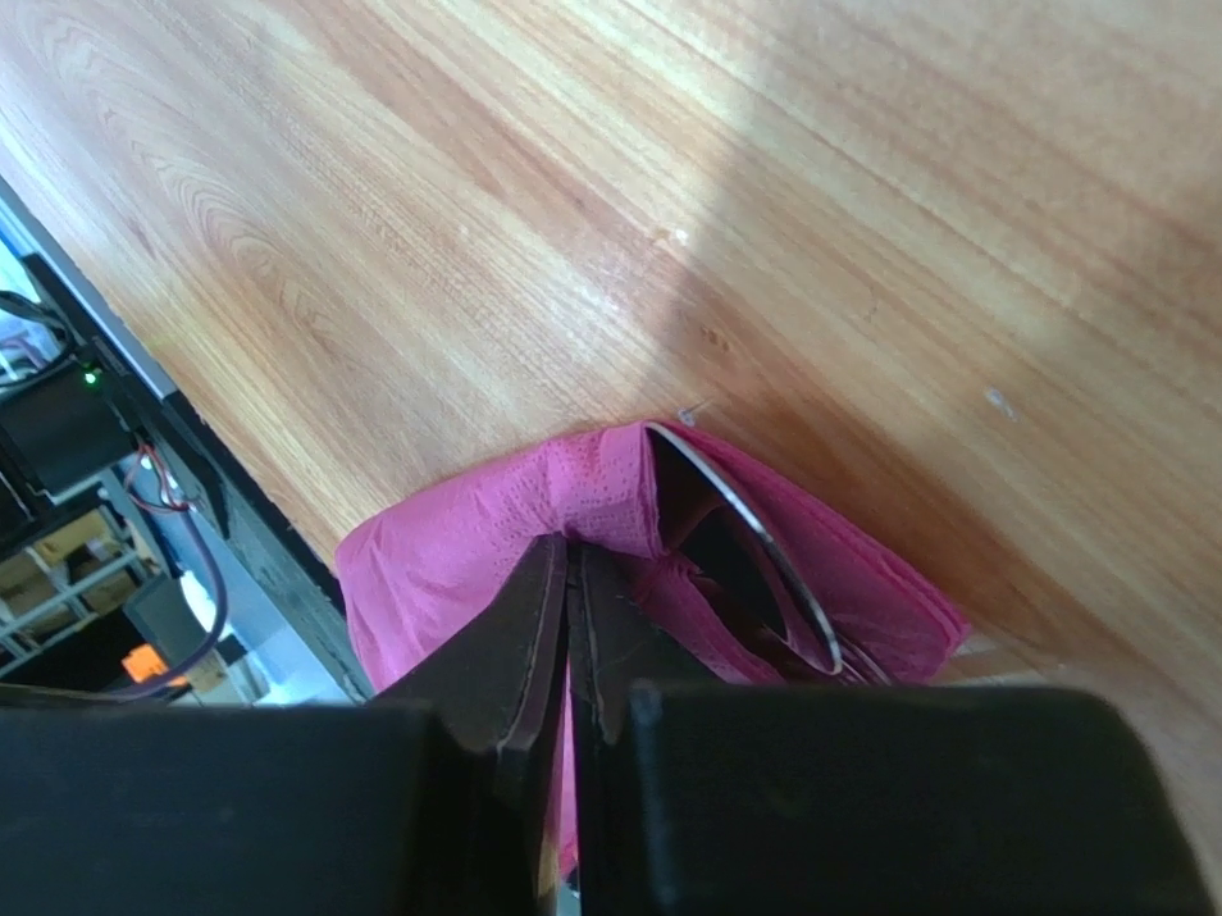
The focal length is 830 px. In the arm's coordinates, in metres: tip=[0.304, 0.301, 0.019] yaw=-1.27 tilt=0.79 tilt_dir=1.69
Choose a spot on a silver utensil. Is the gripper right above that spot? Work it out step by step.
Silver utensil: at (755, 548)
Where the gripper would land: (595, 531)
Error right in the image: about 0.035 m
Error up in the image: about 0.028 m, ignoring height (the point only appears below the landing spot because of the viewpoint)
Image right, in the arm's axes = (cos(yaw), sin(yaw)) = (cos(-1.27), sin(-1.27)) = (0.296, -0.955)
Image up, in the arm's axes = (-sin(yaw), cos(yaw)) = (0.955, 0.296)
Move = error right * image right + error up * image up = 0.035 * (0.296, -0.955) + 0.028 * (0.955, 0.296) = (0.037, -0.025) m
Goal = tip + move = (0.304, 0.301) + (0.037, -0.025) = (0.341, 0.276) m
Length of the move = sqrt(0.037^2 + (-0.025)^2) = 0.045 m
Lined up (within 0.02 m)? 0.045 >= 0.02, so no
